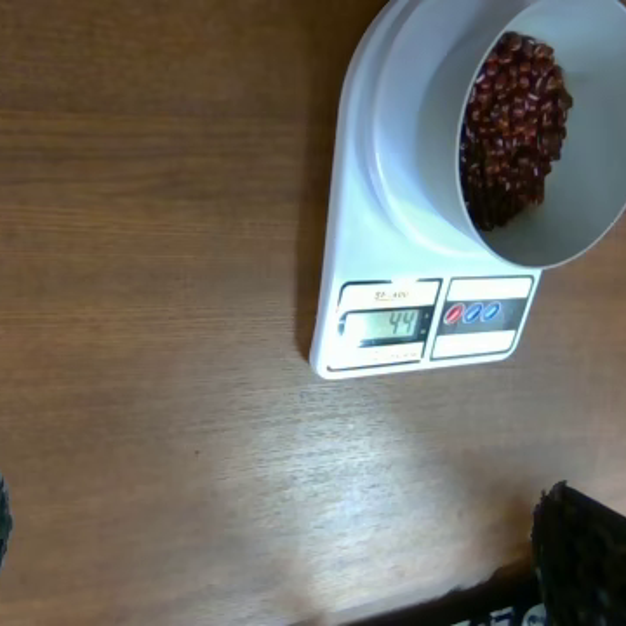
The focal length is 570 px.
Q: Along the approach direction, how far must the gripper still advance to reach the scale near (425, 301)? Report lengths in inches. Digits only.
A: 9.0
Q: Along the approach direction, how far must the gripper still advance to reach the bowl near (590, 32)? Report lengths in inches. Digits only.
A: 8.6
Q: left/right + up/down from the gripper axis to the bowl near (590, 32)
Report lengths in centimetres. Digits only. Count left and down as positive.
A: -14.4, -7.5
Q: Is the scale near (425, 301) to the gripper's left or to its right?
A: right
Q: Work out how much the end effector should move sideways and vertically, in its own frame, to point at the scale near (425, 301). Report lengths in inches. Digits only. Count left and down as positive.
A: -3.3, 2.7
